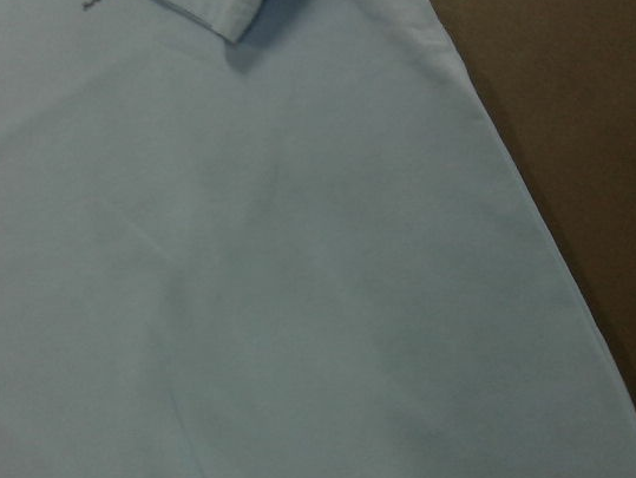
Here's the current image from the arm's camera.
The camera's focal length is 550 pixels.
Question: Check if the surface at [584, 473] is closer to camera than the surface at [398, 133].
Answer: Yes.

Question: Can you tell how far the surface at [208, 412] is from the camera? (Unit: inches) Tell me briefly.
Answer: Approximately 10.8 inches.

Question: Which has more distance from the camera: the surface at [12, 196] or the surface at [299, 79]? Answer in a sentence.
Answer: The surface at [12, 196] is the farther one.

Question: I'm wondering how far the surface at [297, 0] is from the surface at [299, 79]. (Unit: inches) Tell me briefly.
Answer: Best guess: 1.7 inches.

Question: Estimate how far from the lens the surface at [15, 272] is. (Unit: inches) Answer in a sentence.
Answer: The depth is 13.0 inches.

Question: How far is the surface at [297, 0] from me, looking through this camera? (Unit: inches) Tell me briefly.
Answer: Somewhere near 11.3 inches.

